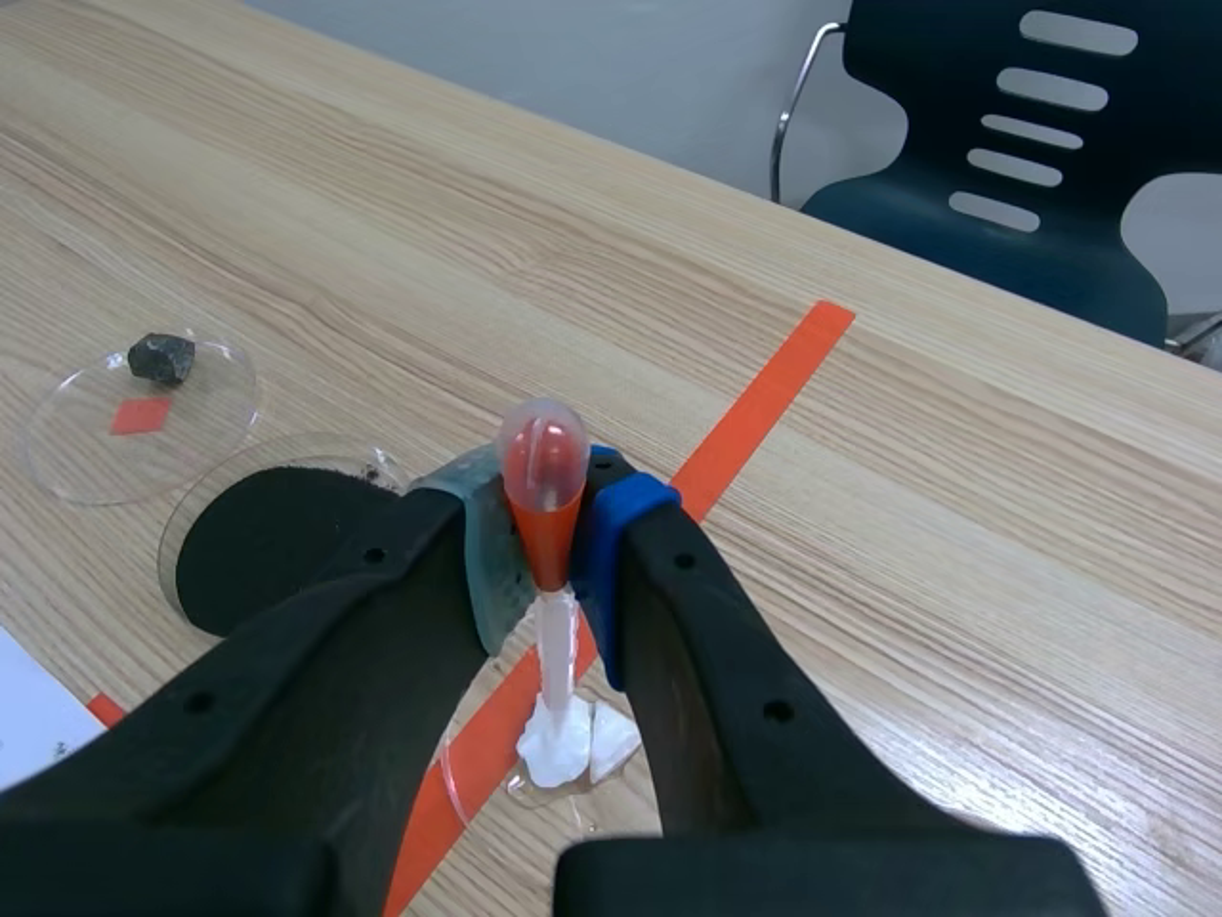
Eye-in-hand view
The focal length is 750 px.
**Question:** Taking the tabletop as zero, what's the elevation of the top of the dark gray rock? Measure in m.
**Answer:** approximately 0.021 m

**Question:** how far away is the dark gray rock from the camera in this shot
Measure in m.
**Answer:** approximately 0.309 m

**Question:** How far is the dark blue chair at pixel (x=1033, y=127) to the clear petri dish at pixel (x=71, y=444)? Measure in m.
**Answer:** approximately 0.910 m

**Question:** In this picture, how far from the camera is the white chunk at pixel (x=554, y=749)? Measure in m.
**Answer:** approximately 0.218 m

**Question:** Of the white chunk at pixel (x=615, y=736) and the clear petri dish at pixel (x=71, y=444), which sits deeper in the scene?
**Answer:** the clear petri dish

